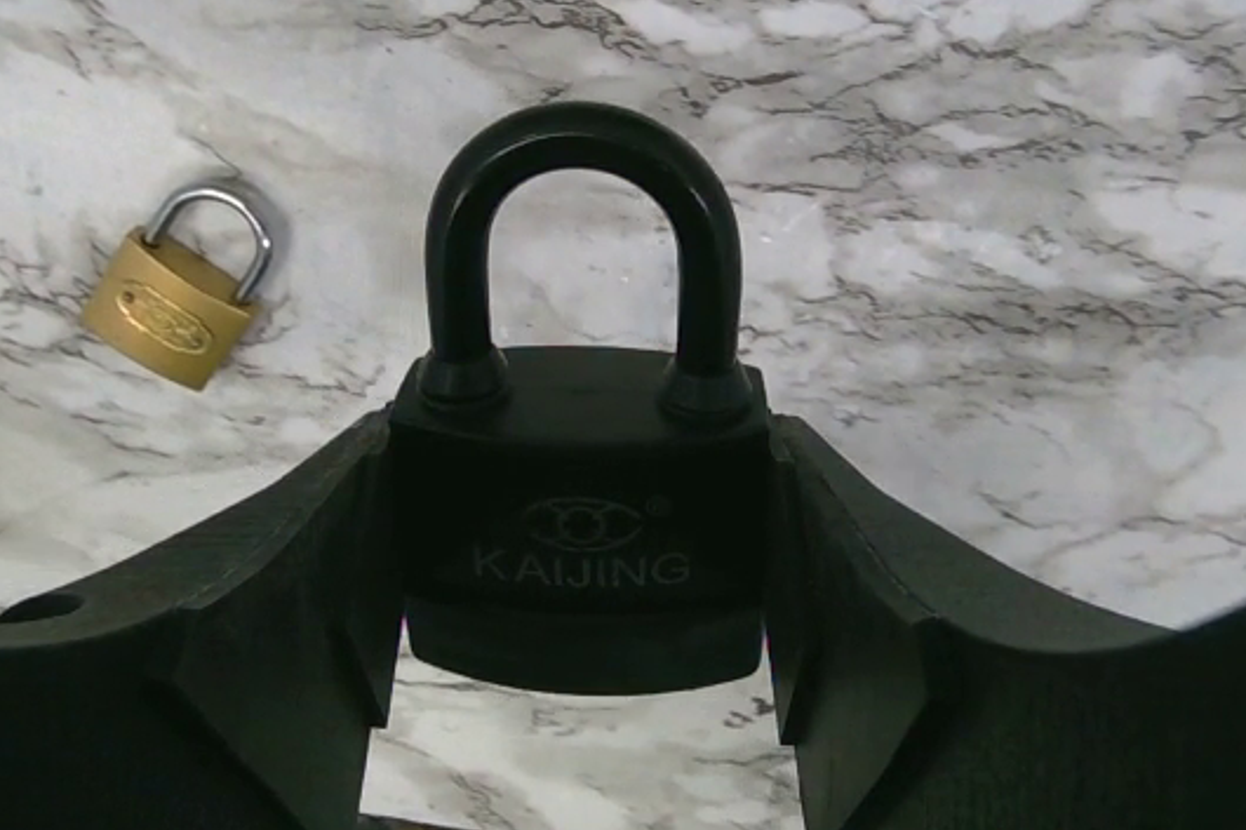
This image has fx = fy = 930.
To make the brass padlock at (x=175, y=311) bump the black padlock at (x=581, y=487) by a sideways shove, should the shove go rightward or leftward, as the camera sees it?
Rightward.
If a depth map placed the brass padlock at (x=175, y=311) at the distance where the black padlock at (x=581, y=487) really is, would the mapped distance for the brass padlock at (x=175, y=311) be too low or too high?
Too low.
If a scanner moves across this frame left to right, which of the black padlock at (x=581, y=487) or the brass padlock at (x=175, y=311) gets scanned earlier?
The brass padlock.
